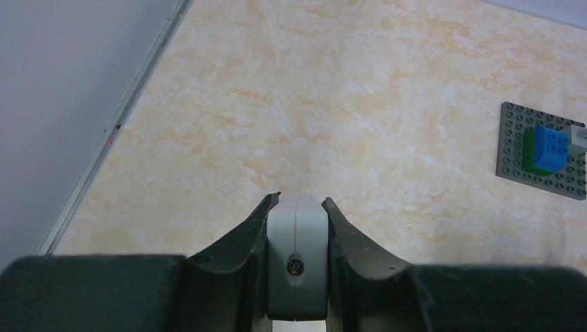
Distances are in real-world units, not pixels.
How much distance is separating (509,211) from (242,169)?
38.7 centimetres

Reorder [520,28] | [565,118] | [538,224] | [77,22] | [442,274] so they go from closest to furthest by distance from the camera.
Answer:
1. [442,274]
2. [77,22]
3. [538,224]
4. [565,118]
5. [520,28]

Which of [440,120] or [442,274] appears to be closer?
[442,274]

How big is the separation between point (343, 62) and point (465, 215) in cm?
29.8

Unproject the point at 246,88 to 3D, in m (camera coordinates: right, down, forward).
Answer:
(-0.080, -0.120, 0.464)

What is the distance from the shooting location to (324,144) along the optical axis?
1.451ft

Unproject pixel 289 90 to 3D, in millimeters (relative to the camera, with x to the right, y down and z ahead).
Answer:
(-15, -119, 468)

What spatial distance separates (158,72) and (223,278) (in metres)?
0.497

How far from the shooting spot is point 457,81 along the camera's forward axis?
1.609 ft

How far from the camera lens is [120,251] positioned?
38.0 centimetres

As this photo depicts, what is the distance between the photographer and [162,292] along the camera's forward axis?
0.106 feet

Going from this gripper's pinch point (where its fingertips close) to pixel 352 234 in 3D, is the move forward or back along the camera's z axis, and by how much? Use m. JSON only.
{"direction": "back", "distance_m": 0.053}

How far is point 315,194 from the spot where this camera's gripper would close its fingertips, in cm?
27.1

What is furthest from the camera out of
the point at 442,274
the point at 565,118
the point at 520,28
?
the point at 520,28

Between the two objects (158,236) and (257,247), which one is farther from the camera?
(158,236)

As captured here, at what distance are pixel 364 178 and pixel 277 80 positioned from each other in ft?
0.668

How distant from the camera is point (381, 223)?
410 millimetres

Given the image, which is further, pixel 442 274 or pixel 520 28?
pixel 520 28

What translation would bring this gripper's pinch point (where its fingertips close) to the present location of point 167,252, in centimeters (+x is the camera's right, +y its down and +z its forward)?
(-16.8, 9.2, 23.4)

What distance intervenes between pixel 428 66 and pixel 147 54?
0.467 meters

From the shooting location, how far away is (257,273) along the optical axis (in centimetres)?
7.7

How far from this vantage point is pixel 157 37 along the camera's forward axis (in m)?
0.497

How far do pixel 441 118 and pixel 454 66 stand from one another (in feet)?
0.352

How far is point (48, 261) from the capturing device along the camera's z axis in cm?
3.4

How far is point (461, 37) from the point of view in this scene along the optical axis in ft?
1.708

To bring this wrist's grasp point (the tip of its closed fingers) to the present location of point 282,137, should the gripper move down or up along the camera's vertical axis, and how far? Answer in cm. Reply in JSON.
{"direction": "up", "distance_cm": 6.2}

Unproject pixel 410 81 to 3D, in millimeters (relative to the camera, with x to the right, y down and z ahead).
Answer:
(182, -138, 486)
